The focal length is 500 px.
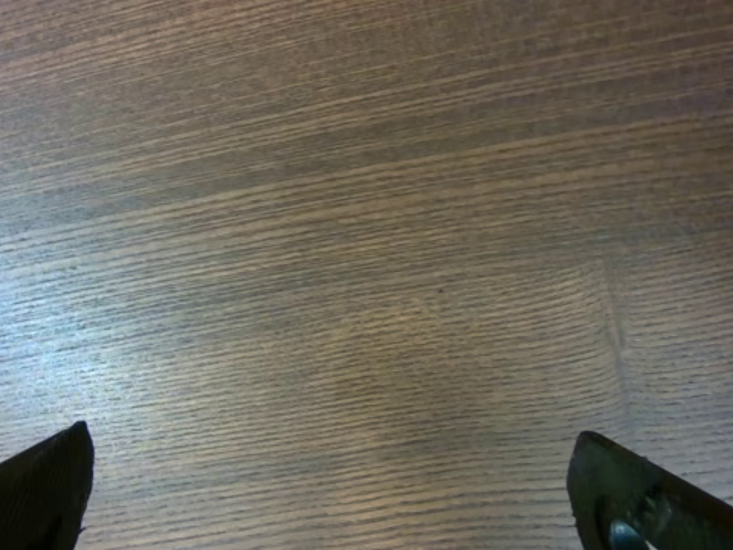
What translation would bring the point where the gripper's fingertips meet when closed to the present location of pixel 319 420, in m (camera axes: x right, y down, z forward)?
(-0.009, 0.015, 0.073)

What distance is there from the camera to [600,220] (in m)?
0.17

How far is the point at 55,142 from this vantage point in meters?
0.17

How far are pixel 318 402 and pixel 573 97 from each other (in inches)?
5.33

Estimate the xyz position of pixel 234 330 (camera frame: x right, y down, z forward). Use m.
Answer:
(-0.046, 0.019, 0.170)

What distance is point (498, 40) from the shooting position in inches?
6.88

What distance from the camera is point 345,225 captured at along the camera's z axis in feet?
0.56

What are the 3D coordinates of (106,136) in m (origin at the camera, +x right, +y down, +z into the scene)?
(-0.096, -0.051, 0.175)

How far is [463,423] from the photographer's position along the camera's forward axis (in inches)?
6.55

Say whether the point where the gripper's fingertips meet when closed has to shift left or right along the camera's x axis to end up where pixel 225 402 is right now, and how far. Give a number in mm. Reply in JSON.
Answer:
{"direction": "left", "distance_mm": 42}

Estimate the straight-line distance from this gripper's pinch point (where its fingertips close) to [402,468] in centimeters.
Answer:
7.9

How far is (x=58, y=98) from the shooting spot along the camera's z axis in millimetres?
177

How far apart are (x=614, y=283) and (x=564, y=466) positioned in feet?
0.20

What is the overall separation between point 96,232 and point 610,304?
0.18m

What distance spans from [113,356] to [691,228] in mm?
201

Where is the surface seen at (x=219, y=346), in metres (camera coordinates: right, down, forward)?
(-0.051, 0.025, 0.169)

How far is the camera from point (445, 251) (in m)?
0.17

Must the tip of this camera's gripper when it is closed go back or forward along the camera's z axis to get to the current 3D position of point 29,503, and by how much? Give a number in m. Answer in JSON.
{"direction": "back", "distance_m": 0.022}

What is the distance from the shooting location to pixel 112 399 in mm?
169

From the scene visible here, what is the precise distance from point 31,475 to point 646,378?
0.17 metres

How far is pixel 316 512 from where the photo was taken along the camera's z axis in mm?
165

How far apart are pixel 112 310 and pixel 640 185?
18.7 cm
